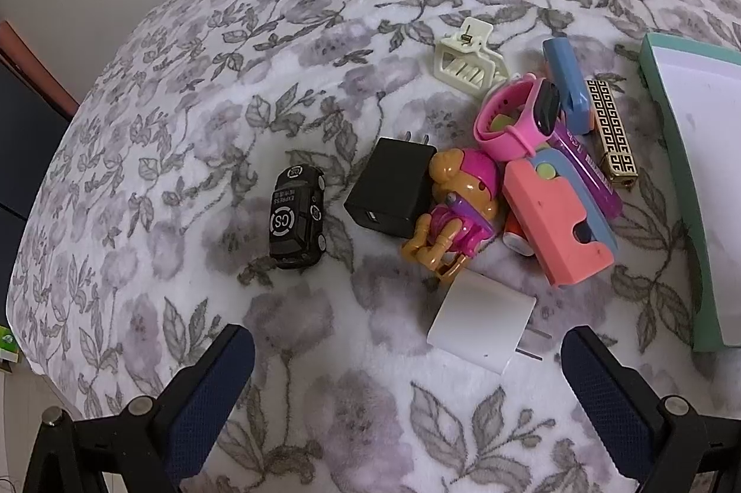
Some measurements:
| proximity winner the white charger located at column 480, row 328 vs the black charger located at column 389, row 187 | The white charger |
